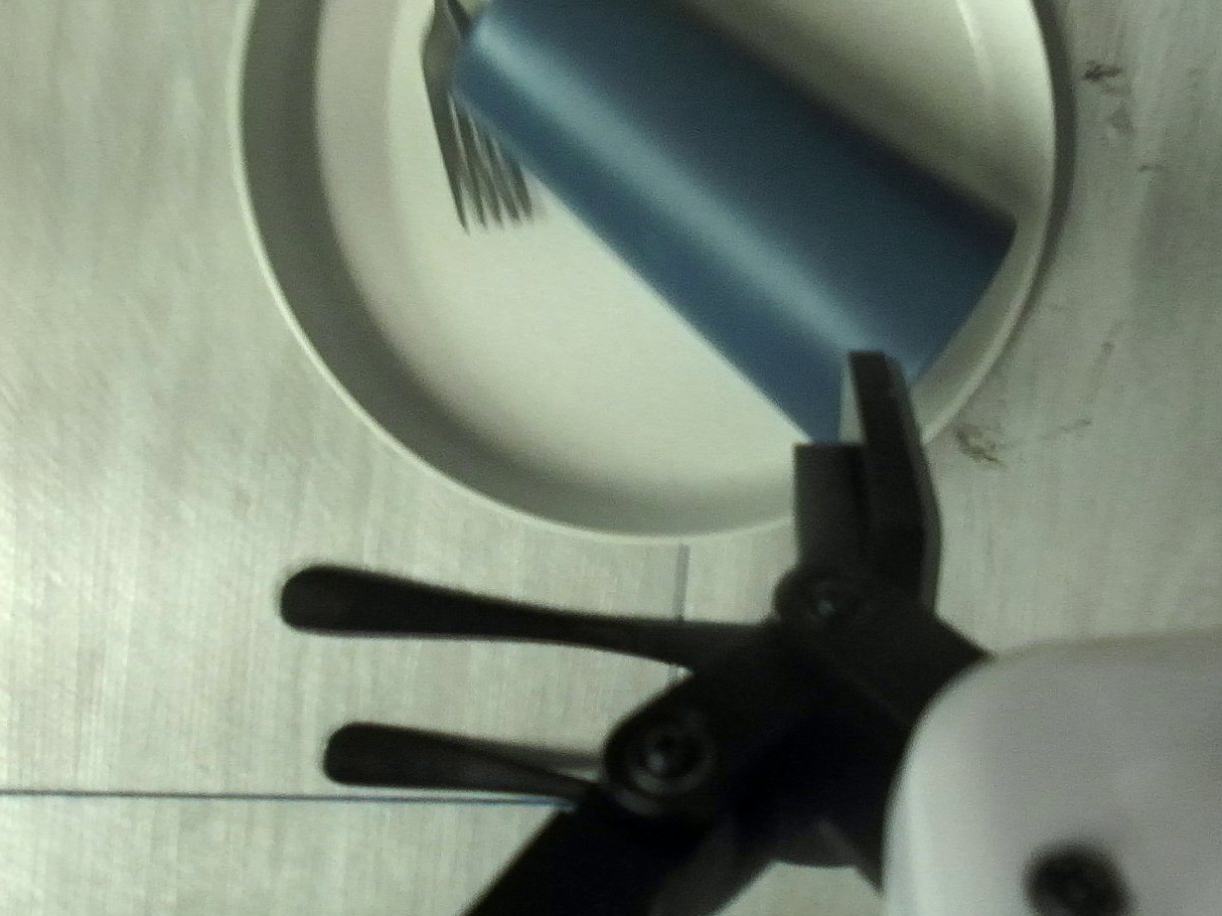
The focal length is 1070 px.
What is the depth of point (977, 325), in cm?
36.7
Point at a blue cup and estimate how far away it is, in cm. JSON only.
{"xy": [818, 254], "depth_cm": 28.2}
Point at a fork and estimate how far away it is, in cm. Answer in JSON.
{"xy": [480, 169], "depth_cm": 34.4}
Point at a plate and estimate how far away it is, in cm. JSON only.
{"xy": [494, 340], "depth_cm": 34.9}
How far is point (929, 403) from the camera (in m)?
0.36
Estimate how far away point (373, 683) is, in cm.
35.0
